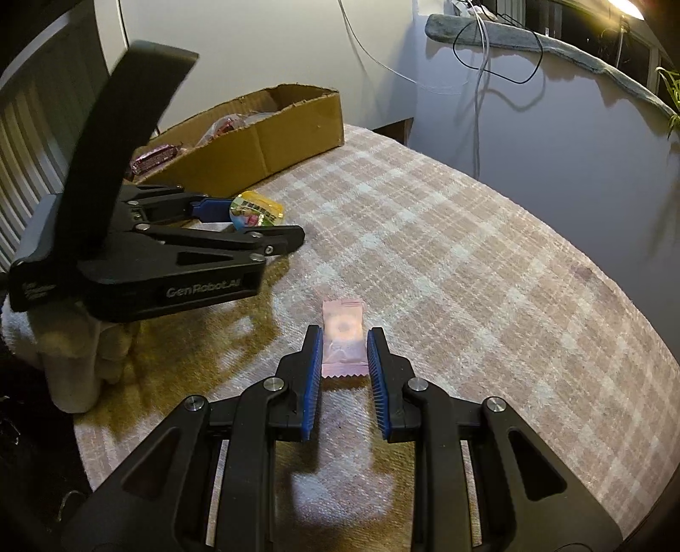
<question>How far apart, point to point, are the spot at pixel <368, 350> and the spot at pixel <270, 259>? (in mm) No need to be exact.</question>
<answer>97</answer>
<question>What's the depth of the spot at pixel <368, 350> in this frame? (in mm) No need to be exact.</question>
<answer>117</answer>
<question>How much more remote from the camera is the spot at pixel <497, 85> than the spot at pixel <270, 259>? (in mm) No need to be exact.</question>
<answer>217</answer>
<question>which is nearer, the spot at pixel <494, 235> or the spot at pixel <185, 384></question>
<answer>spot at pixel <185, 384></answer>
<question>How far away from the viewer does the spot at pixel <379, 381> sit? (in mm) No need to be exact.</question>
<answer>84</answer>
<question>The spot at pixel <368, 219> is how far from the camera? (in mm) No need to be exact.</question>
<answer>191</answer>
